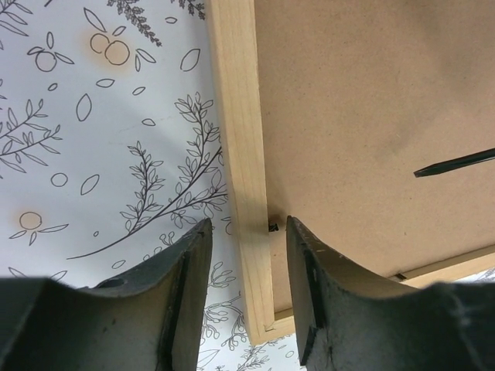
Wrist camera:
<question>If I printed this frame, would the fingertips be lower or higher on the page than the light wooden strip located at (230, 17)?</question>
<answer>lower</answer>
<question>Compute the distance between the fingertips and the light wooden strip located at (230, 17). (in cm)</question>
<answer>9.0 centimetres</answer>
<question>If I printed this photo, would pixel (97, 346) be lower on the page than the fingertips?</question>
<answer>yes</answer>
